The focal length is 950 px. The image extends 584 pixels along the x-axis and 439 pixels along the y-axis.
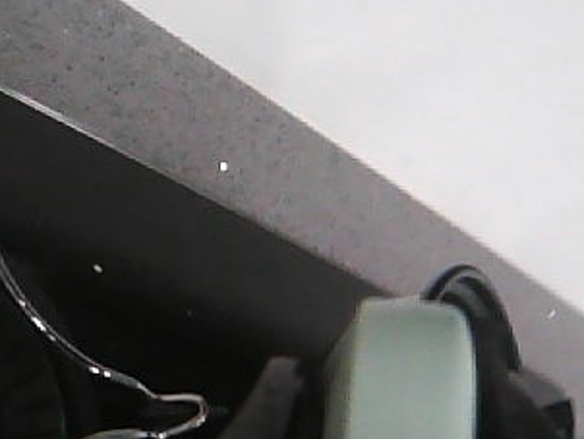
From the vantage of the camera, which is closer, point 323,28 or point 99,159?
point 99,159

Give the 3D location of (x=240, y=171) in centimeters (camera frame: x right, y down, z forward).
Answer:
(-2.9, -2.8, 55.9)

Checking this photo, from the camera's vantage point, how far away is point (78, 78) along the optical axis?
482 mm

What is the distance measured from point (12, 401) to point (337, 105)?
0.35 metres

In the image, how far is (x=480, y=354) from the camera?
111 mm

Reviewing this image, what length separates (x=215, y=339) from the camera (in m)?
0.48

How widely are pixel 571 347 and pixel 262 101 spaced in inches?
16.78

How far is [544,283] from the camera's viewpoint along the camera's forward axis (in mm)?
846

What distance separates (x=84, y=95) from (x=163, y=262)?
0.296 feet

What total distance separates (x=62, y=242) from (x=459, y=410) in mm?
353

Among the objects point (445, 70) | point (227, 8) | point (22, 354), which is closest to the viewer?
point (22, 354)

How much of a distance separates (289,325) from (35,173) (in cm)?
17.0

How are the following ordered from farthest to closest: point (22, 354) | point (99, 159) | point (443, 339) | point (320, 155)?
point (320, 155) > point (99, 159) > point (22, 354) > point (443, 339)

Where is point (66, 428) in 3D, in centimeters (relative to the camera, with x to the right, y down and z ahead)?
(-7.5, 7.0, 33.1)

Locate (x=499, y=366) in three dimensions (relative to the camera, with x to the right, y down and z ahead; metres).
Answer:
(0.024, 0.017, 0.108)

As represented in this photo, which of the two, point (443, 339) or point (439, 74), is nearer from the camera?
point (443, 339)

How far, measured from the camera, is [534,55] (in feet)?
1.90

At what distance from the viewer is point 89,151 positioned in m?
0.47

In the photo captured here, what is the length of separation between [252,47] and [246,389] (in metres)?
0.20

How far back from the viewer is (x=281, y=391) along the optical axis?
11.2 cm

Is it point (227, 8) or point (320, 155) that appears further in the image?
point (320, 155)

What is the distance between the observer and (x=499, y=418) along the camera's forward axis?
97 millimetres

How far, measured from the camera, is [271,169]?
0.58m
